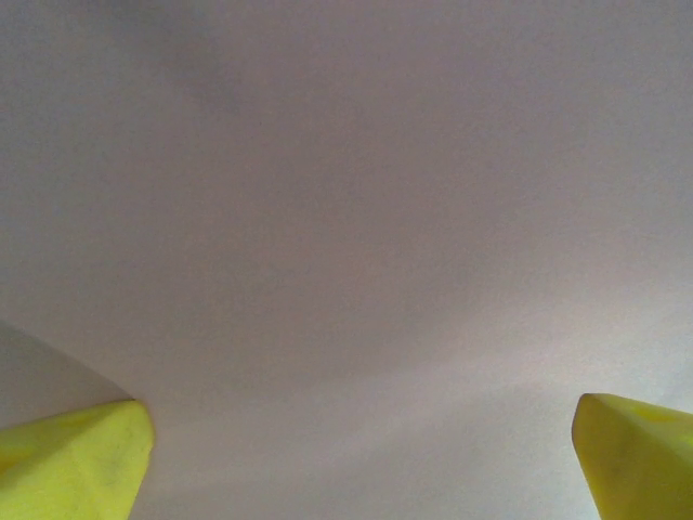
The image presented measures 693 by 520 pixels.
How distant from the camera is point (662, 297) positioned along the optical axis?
116 mm

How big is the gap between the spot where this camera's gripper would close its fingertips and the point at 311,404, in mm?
14

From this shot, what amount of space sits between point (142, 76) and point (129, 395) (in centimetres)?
6.4

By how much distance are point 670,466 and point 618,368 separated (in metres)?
0.062

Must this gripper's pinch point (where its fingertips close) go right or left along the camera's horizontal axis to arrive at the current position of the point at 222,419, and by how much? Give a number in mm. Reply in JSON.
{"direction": "left", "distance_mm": 31}

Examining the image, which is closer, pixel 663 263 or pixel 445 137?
pixel 445 137

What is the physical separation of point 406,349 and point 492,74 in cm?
6.3

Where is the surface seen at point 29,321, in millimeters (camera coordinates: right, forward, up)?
(-62, 81, -12)

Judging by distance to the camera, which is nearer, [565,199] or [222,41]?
[222,41]

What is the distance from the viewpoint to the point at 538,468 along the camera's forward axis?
0.126 m

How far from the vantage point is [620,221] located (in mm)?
104

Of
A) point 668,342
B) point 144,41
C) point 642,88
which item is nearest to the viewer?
point 144,41

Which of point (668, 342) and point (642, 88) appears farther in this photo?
point (668, 342)

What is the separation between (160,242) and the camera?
82mm

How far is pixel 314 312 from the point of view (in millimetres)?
94

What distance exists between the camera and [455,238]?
0.314ft

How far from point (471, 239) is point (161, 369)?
0.242 feet

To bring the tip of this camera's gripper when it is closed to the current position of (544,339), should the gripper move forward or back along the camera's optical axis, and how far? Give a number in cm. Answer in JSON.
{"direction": "forward", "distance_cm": 1.8}

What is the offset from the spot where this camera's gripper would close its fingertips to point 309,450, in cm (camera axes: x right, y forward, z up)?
(-1.2, 1.2, -1.2)

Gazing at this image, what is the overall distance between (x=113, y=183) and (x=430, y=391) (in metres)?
0.085

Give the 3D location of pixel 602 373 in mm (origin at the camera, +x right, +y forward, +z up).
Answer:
(71, 120, -32)

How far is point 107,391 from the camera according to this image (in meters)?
0.089

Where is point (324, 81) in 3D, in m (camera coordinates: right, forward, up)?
(-0.005, 0.079, 0.033)

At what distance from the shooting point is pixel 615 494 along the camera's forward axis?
0.259 ft

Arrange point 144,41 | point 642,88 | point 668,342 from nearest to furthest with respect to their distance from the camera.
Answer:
point 144,41
point 642,88
point 668,342

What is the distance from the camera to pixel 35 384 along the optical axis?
85 mm
